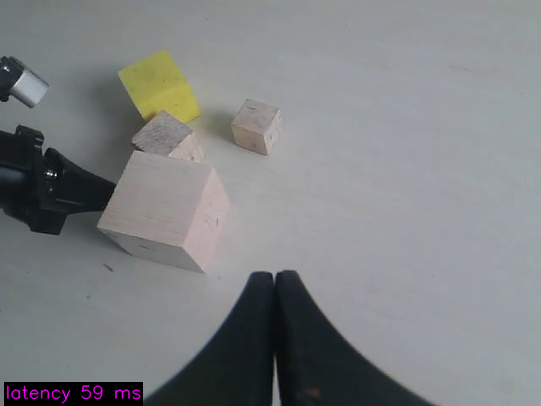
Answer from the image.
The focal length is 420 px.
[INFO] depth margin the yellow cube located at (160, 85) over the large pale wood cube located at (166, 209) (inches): 3.9
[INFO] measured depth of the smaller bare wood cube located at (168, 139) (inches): 16.5
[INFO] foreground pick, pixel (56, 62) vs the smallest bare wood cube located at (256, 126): smallest bare wood cube located at (256, 126)
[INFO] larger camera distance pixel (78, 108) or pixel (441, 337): pixel (78, 108)
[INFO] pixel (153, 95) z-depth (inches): 17.6
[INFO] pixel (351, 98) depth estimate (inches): 19.3
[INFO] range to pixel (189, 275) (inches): 16.1
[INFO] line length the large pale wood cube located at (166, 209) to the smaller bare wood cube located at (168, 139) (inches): 3.7
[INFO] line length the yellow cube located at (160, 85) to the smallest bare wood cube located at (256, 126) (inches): 4.6
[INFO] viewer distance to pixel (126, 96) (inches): 21.0
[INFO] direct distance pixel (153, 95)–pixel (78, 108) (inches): 5.8
